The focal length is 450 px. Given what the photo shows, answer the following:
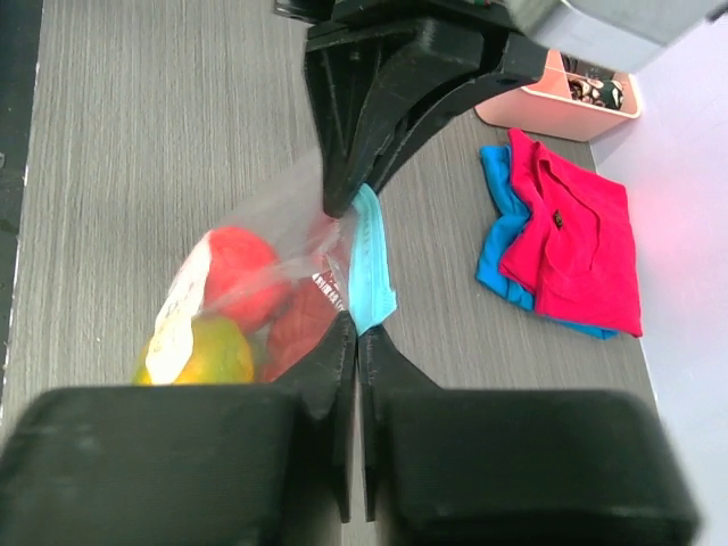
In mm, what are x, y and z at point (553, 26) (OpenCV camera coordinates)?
(40, -52, 94)

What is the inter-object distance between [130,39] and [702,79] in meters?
0.651

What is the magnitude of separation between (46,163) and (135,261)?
0.109 m

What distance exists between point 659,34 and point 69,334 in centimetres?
39.5

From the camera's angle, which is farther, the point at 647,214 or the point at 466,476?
the point at 647,214

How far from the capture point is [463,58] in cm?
13.8

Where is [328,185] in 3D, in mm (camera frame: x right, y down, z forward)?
(-19, -43, 223)

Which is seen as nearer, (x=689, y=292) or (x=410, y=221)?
(x=410, y=221)

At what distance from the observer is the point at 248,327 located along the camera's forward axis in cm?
25.8

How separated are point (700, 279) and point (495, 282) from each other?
25.9cm

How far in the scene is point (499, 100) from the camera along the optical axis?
555 millimetres

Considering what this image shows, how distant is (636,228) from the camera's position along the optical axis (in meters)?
0.608

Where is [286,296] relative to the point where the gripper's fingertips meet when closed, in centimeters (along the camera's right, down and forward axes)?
(-4.3, -0.4, 10.9)

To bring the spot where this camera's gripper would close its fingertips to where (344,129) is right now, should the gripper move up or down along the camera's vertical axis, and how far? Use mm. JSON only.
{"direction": "up", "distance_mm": 83}

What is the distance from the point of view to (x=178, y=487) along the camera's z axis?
0.030m

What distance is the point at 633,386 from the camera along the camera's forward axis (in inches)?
22.51

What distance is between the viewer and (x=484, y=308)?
0.511 m

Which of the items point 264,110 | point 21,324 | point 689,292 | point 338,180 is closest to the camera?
point 338,180

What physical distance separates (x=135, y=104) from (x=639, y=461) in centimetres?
48.0

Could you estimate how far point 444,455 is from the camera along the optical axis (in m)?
0.031

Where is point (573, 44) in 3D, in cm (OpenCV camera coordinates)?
(4.6, -5.1, 9.8)

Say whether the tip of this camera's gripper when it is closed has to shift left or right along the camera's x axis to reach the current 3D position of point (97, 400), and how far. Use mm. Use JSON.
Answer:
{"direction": "left", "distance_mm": 18}

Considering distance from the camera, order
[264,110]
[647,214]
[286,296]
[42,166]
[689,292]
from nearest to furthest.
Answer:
[286,296]
[42,166]
[264,110]
[689,292]
[647,214]

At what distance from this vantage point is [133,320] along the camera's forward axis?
14.24 inches

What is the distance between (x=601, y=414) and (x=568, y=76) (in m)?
0.662

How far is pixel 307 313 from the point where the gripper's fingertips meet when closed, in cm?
10.2

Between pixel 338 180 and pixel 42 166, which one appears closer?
pixel 338 180
